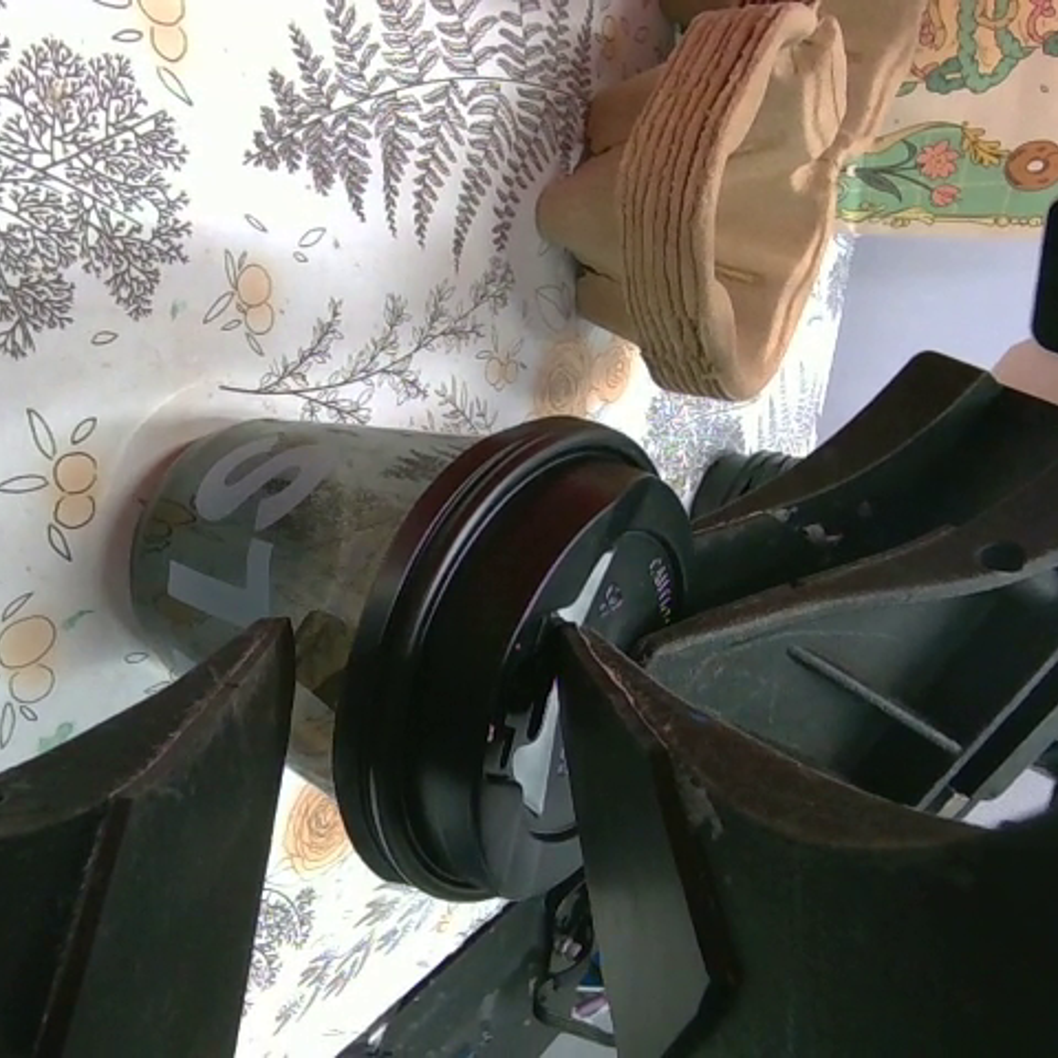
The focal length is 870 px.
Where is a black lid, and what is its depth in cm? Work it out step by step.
Position in the image: (549, 527)
Edges: (416, 884), (589, 424)
Apparent size = √((589 − 416)² + (884 − 424)²) = 491 px
Real size ≈ 8.3 cm
Depth = focal length × real size / apparent size = 870 × 8.3 / 491 = 14.7 cm
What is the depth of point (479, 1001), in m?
0.406
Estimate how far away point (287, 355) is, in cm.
21.7
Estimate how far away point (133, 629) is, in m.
0.200
